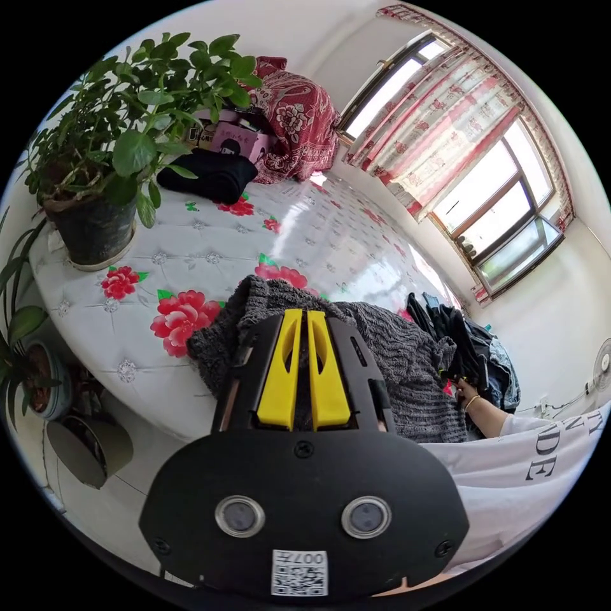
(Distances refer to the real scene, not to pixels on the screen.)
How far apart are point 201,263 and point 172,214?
17.7cm

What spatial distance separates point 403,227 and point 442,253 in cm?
55.9

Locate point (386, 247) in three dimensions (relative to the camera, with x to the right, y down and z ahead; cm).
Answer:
(46.9, -38.1, 98.8)

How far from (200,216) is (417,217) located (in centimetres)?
177.0

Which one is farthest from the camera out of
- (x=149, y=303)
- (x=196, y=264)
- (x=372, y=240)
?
(x=372, y=240)

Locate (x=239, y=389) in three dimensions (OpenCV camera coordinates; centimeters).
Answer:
(-2.9, 3.3, 6.8)

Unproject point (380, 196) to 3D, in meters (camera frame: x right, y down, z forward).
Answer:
(0.654, -1.032, 1.367)

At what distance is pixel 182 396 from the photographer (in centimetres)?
18.1

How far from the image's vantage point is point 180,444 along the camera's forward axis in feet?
0.54

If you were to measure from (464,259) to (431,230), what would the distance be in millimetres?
754

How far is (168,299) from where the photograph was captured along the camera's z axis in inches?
9.24

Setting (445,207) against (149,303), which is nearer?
(149,303)

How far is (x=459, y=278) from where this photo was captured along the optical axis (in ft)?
5.61

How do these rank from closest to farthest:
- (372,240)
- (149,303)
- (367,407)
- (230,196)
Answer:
(367,407)
(149,303)
(230,196)
(372,240)

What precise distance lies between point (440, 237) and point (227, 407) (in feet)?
7.01

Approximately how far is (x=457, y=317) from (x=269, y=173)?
1.22m

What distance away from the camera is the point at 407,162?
1.07 metres

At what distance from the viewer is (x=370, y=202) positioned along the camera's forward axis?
1.43 metres

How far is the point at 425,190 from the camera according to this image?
1190 millimetres

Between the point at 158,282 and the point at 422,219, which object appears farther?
the point at 422,219

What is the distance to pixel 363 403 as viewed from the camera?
0.212 ft

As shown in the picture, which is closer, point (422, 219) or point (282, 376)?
point (282, 376)

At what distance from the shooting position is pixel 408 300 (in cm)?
74.3
